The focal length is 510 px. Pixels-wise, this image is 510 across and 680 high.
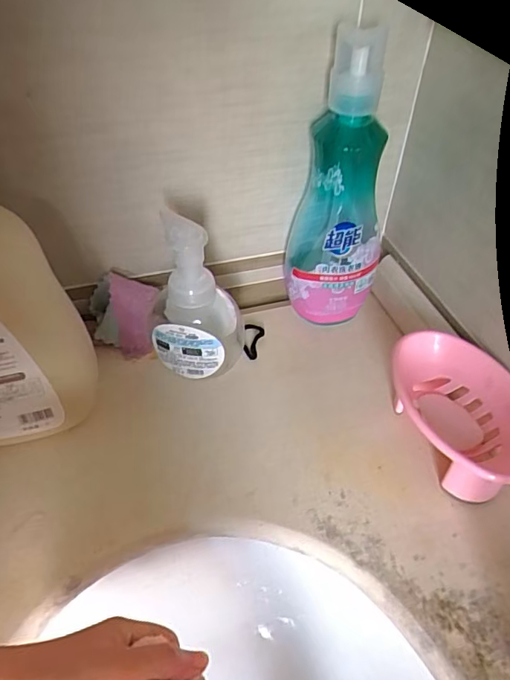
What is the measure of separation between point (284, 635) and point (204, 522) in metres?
0.135

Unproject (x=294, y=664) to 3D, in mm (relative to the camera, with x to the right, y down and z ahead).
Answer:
(34, 284, 447)

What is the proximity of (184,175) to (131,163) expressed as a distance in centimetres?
5.0

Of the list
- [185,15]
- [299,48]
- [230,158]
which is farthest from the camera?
[230,158]

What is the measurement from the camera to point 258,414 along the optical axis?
1.624ft

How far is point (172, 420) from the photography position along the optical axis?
1.588 ft

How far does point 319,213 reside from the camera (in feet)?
1.769

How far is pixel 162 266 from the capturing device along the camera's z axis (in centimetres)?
54.8

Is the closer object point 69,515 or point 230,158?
point 69,515

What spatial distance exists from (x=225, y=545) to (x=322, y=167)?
1.154 feet

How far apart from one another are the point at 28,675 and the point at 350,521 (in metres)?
0.252

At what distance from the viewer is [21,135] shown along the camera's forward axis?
1.353ft

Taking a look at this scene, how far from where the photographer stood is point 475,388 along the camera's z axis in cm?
46.6

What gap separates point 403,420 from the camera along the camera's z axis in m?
0.488

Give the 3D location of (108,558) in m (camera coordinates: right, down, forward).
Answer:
(-0.114, 0.170, 0.397)

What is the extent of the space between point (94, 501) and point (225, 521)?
11.1 centimetres

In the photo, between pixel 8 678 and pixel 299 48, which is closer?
pixel 8 678

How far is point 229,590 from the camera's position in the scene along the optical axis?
45.3cm

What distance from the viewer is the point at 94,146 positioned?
44.0 centimetres

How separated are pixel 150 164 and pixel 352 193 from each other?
0.617 feet

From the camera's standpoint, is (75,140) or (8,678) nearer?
(8,678)

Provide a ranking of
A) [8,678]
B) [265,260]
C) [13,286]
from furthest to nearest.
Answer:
[265,260], [13,286], [8,678]

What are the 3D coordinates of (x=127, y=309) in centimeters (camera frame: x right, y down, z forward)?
(-13.0, -3.2, 52.1)
